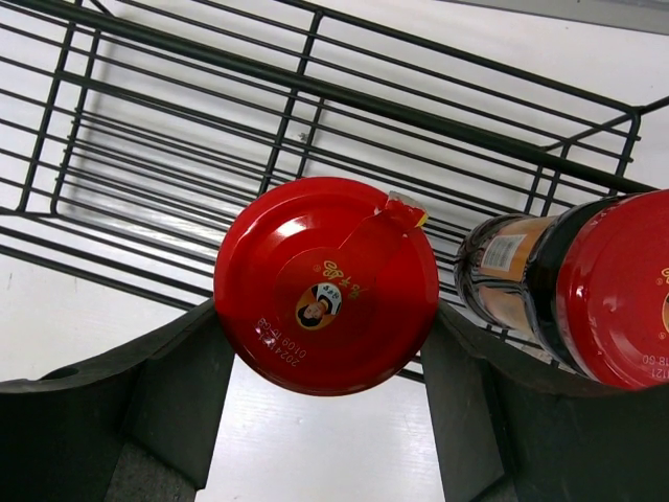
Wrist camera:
Before I do anything, I need to know how wide the red cap @ <326, 277> is.
[a] 52.3 cm [b] 6.8 cm [c] 13.4 cm [d] 26.5 cm

b

